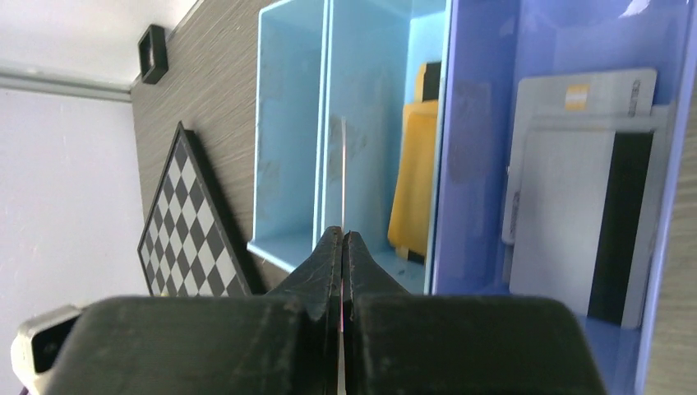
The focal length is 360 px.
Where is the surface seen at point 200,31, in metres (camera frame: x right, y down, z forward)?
(-0.196, -0.219, 0.463)

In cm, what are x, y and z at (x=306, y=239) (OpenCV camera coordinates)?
(-3.2, 3.1, 26.5)

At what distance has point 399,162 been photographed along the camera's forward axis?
9.24 inches

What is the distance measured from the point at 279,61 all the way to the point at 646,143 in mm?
216

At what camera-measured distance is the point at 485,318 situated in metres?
0.033

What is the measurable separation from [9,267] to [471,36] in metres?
0.788

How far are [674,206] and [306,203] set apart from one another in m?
0.221

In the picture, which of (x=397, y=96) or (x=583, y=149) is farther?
(x=397, y=96)

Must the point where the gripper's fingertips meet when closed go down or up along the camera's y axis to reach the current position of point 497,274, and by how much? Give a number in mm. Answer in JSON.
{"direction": "down", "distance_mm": 25}

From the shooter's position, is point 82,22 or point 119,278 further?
point 119,278

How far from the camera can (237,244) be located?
0.402m

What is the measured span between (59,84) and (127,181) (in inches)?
8.21

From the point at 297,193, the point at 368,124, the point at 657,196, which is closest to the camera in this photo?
the point at 657,196

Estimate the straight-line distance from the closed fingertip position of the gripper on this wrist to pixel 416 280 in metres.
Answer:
0.079

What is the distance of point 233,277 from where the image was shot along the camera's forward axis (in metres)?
0.396

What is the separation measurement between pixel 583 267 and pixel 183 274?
1.586 feet

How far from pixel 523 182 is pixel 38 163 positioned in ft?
2.606

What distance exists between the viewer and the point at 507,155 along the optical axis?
18.9cm

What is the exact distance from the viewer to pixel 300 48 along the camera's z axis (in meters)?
0.261

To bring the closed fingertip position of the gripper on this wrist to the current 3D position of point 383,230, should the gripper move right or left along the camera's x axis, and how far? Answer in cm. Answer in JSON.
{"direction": "right", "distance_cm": 2.6}

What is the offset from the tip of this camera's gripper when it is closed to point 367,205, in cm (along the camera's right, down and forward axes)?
(1.4, -1.3, 8.1)

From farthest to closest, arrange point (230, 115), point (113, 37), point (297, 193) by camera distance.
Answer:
1. point (113, 37)
2. point (230, 115)
3. point (297, 193)

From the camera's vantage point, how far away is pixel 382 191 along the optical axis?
0.239 meters

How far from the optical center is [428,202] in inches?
8.70

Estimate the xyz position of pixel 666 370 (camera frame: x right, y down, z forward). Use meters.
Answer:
(0.142, 0.077, 0.159)

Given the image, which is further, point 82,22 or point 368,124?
point 82,22

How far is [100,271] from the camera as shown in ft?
2.221
